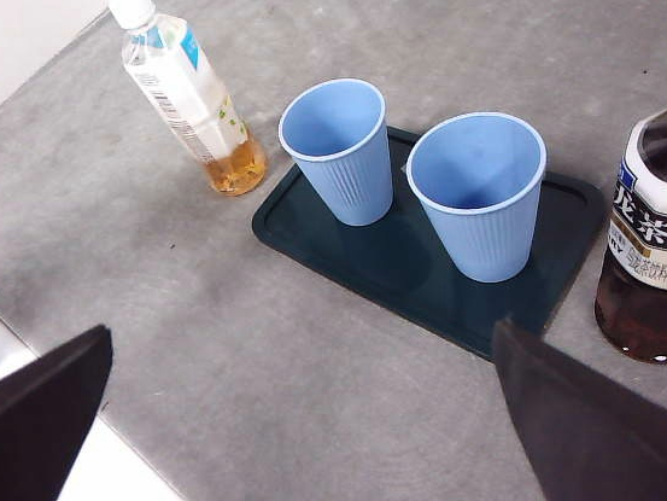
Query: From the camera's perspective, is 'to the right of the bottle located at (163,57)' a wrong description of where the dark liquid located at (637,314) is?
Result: no
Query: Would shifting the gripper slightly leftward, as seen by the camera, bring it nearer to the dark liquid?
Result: no
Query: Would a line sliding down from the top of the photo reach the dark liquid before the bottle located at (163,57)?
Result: no
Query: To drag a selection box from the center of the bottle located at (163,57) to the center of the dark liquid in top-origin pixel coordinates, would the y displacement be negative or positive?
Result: positive
